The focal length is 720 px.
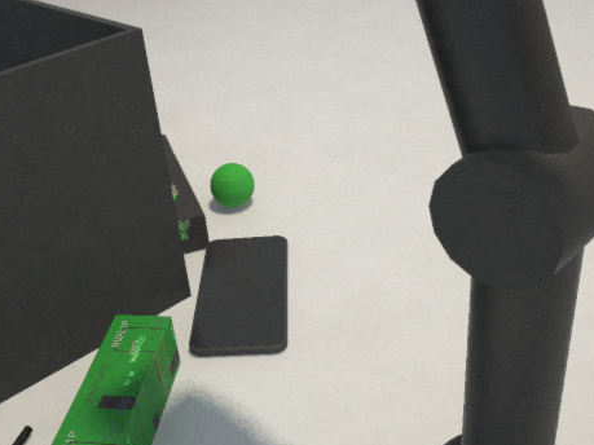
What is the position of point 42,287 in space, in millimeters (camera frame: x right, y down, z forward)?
(-174, 45, 480)

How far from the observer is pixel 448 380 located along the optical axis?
1.590 feet

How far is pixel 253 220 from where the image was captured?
0.677 meters

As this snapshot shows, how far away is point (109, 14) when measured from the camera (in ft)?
4.570

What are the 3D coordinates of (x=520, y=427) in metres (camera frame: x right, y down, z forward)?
(0.097, 0.089, 0.329)

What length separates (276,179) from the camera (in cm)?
74.4

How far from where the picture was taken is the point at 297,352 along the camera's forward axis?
20.32 inches

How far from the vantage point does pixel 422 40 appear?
3.526 feet

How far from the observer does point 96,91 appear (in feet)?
1.508

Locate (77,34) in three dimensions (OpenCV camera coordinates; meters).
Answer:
(-0.164, -0.141, 0.527)

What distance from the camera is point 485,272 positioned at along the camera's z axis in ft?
0.939

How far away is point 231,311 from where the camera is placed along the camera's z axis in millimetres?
548
